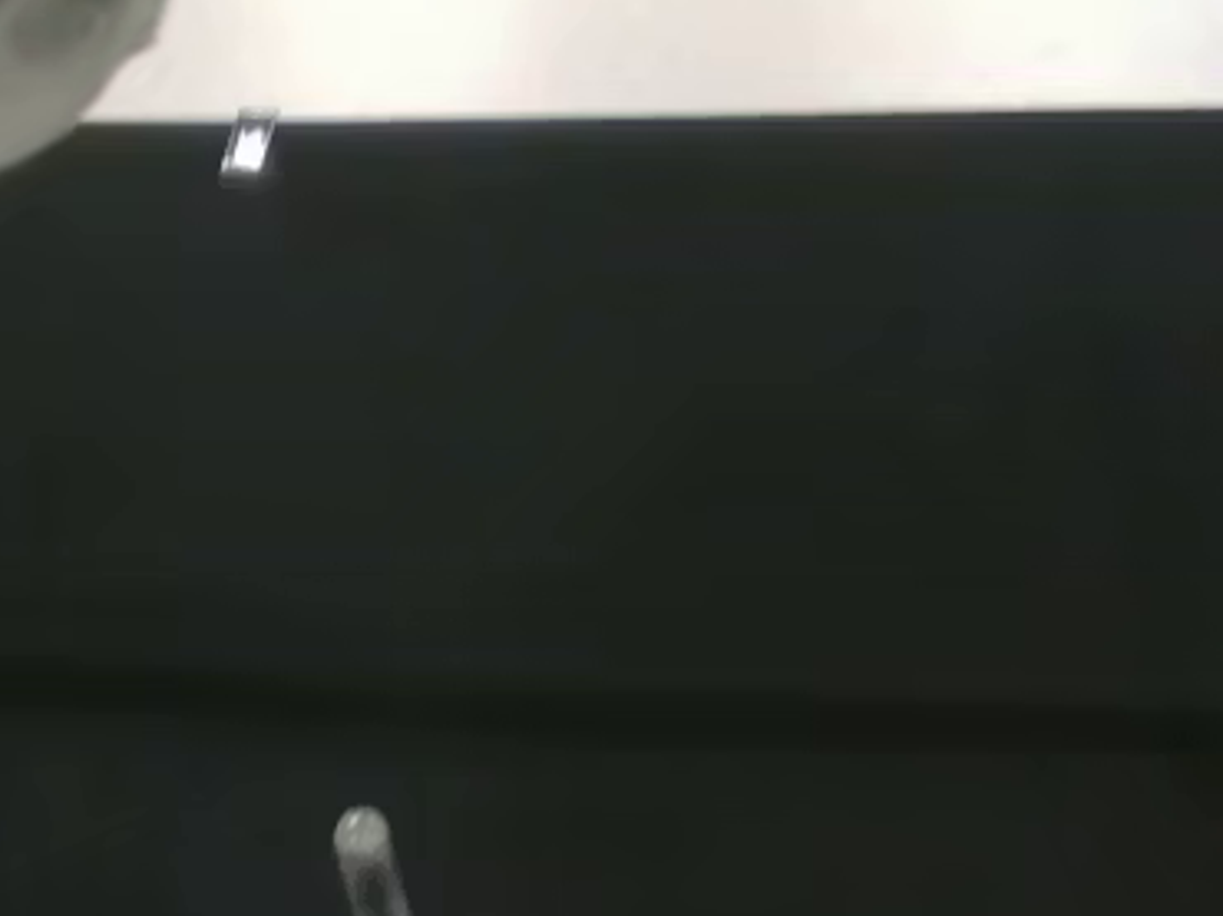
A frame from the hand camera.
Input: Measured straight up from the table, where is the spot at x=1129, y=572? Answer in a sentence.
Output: The spot at x=1129, y=572 is 0 millimetres above the table.
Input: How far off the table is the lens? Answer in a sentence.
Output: The camera is 470 millimetres above the table.
